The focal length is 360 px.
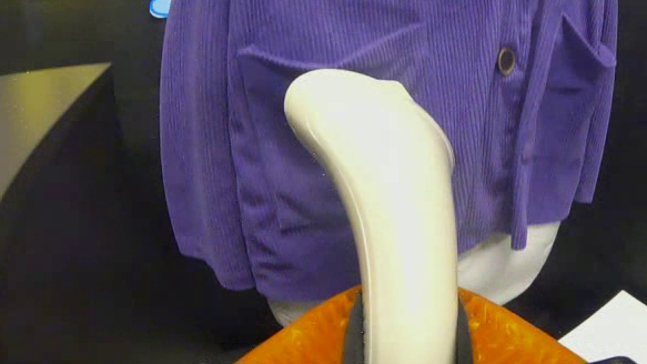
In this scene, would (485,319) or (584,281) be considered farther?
(584,281)

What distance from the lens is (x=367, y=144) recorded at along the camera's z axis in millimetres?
127

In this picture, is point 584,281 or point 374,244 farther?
point 584,281

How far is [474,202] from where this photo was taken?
10.18 inches

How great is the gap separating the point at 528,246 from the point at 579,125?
0.156 m

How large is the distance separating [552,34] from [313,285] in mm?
300

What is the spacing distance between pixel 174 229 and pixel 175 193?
0.160 ft

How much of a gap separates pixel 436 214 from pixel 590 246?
2.666ft

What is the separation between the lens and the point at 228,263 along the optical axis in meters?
0.290

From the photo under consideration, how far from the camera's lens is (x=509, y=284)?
0.367 m

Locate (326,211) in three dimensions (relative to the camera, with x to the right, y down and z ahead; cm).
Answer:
(0.2, 2.4, 25.7)

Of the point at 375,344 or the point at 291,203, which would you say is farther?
the point at 291,203

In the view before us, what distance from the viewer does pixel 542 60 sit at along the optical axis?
0.726 ft

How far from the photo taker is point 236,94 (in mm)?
210

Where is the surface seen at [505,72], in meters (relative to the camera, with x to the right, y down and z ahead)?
(0.127, -0.088, 0.222)

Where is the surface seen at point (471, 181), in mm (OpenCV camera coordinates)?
(104, 1, 244)

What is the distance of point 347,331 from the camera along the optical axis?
0.358 feet

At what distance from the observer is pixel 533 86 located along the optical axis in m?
0.229

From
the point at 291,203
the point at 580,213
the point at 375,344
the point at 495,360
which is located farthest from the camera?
the point at 580,213

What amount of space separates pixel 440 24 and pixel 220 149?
0.569 ft

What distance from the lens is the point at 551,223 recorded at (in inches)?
12.99

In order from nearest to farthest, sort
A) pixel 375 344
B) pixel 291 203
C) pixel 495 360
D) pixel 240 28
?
1. pixel 495 360
2. pixel 375 344
3. pixel 240 28
4. pixel 291 203

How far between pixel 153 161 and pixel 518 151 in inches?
29.77
